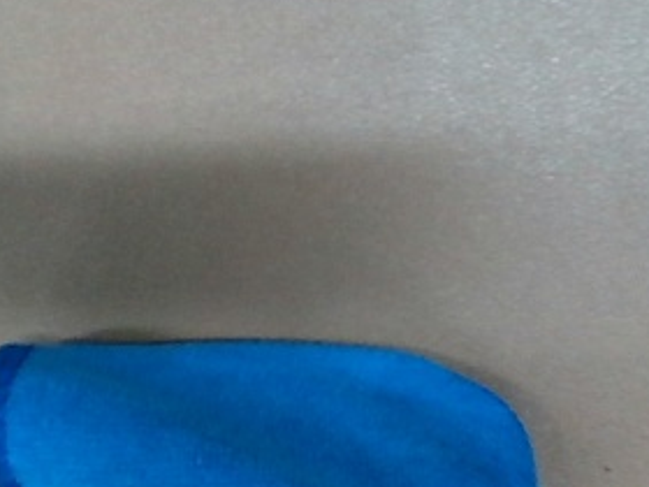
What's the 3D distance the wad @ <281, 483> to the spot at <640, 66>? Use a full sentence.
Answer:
Between the wad @ <281, 483> and the spot at <640, 66>, the distance is 0.096 metres.
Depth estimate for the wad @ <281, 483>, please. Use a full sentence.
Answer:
From the lens, the wad @ <281, 483> is about 0.135 metres away.
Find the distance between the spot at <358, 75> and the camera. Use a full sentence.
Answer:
The spot at <358, 75> sits 0.163 metres from the camera.
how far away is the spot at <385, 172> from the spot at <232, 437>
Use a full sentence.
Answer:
distance from the spot at <232, 437> to the spot at <385, 172> is roughly 0.056 metres
